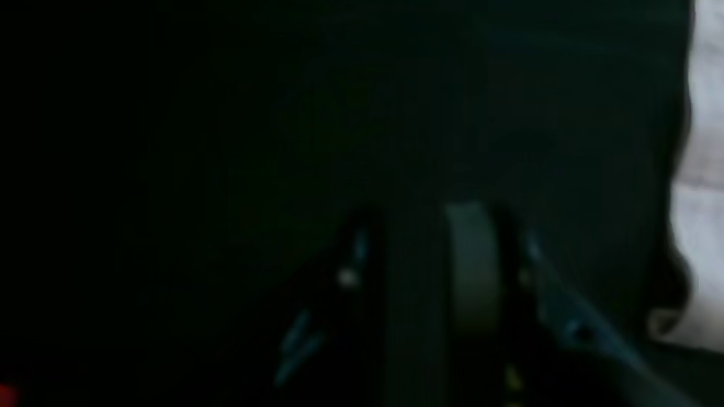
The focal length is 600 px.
**Between the surface at <723, 140> and the surface at <705, 354>, which is nearer the lens? Answer in JSON.**
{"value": "surface at <705, 354>"}

**How far is the surface at <697, 259> from me, looking through this camera? Give it in centimetres. Answer in JSON.**
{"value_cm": 21.0}

**The surface at <600, 240> is how far from the camera? Give it in centimetres. Answer in JSON.**
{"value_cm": 21.6}

